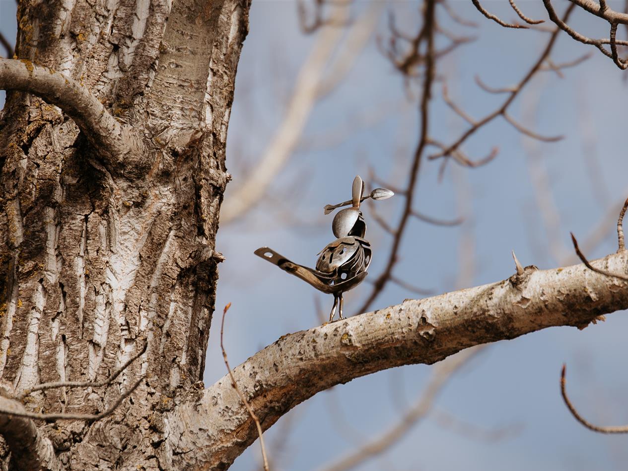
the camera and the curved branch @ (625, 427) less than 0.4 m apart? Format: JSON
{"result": false}
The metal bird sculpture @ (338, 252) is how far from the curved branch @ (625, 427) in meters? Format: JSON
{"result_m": 0.55}
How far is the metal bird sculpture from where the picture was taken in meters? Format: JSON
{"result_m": 1.42}
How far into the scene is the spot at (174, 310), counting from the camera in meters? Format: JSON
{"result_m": 1.39}
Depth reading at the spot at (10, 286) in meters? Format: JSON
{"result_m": 1.34}
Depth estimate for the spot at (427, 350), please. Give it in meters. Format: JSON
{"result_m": 1.26}
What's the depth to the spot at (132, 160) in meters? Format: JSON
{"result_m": 1.37}
